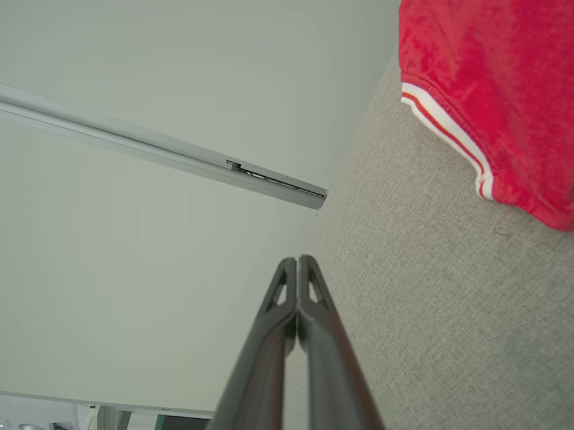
Depth reading at the surface at (507, 54)? Reply in plain English. Somewhere near 0.135 meters.
Could you tell me how far apart the surface at (507, 54) and the surface at (216, 249) really are? Reply in plain English. My estimate is 0.796 meters.
Kindly provide the distance between the surface at (368, 37) and the surface at (439, 375). Reply in plain English. Close to 0.703 meters.
Estimate the distance between the camera and the surface at (368, 37). Reply in plain English. That's 0.666 meters.
